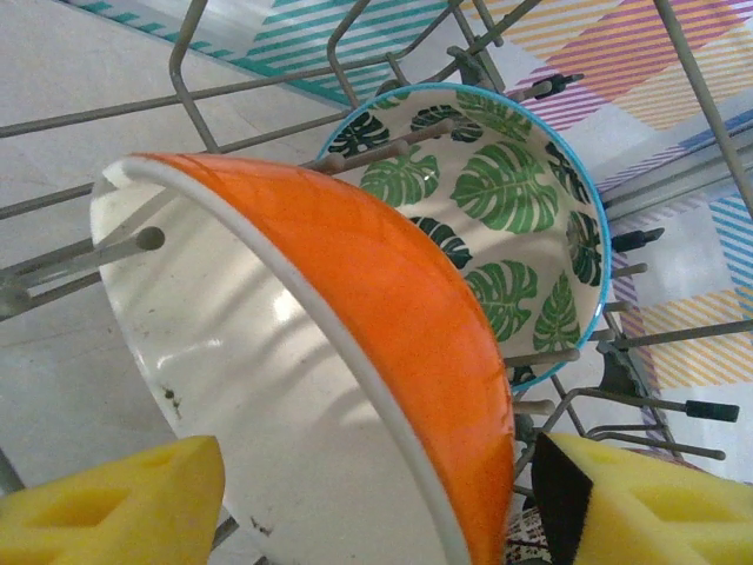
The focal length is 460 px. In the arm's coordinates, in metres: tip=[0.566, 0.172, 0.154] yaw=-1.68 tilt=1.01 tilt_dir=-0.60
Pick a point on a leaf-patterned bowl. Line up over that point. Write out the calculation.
Leaf-patterned bowl: pixel (506, 200)
Going straight down, the gripper lands at: (378, 458)
Error right in the picture ≈ 0.087 m
Error up in the picture ≈ 0.103 m
Picture right, in the arm's axes = (cos(yaw), sin(yaw)) = (cos(-1.68), sin(-1.68)) = (-0.109, -0.994)
Picture up, in the arm's axes = (-sin(yaw), cos(yaw)) = (0.994, -0.109)
Move = error right × picture right + error up × picture up = 0.087 × (-0.109, -0.994) + 0.103 × (0.994, -0.109) = (0.093, -0.098) m
Target = tip + move = (0.566, 0.172) + (0.093, -0.098) = (0.659, 0.074) m
Length of the move = √(0.093² + (-0.098)²) = 0.135 m
Already lined up (within 0.02 m)? 0.135 ≥ 0.02, so no
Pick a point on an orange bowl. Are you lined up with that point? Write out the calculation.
Orange bowl: pixel (388, 305)
Going straight down, the gripper lands at: (378, 458)
Error right in the picture ≈ -0.016 m, ignoring height (the point only appears right of the landing spot because of the viewpoint)
Error up in the picture ≈ 0.021 m
Picture right, in the arm's axes = (cos(yaw), sin(yaw)) = (cos(-1.68), sin(-1.68)) = (-0.109, -0.994)
Picture up, in the arm's axes = (-sin(yaw), cos(yaw)) = (0.994, -0.109)
Move = error right × picture right + error up × picture up = -0.016 × (-0.109, -0.994) + 0.021 × (0.994, -0.109) = (0.023, 0.014) m
Target = tip + move = (0.566, 0.172) + (0.023, 0.014) = (0.589, 0.186) m
Length of the move = √(0.023² + 0.014²) = 0.027 m
Lined up (within 0.02 m)? 0.027 ≥ 0.02, so no
